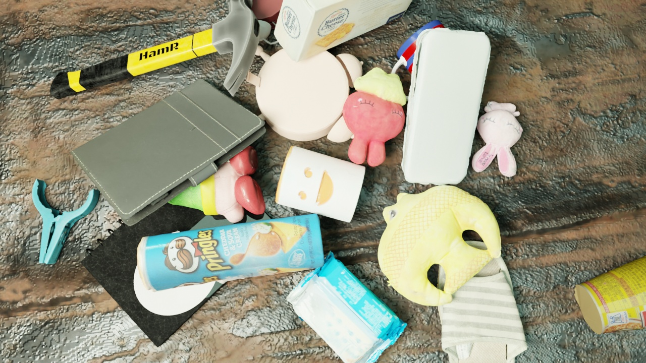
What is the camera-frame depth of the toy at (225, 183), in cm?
61.2
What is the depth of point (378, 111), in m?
0.60
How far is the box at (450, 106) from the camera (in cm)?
62.5
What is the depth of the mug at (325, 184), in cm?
63.2
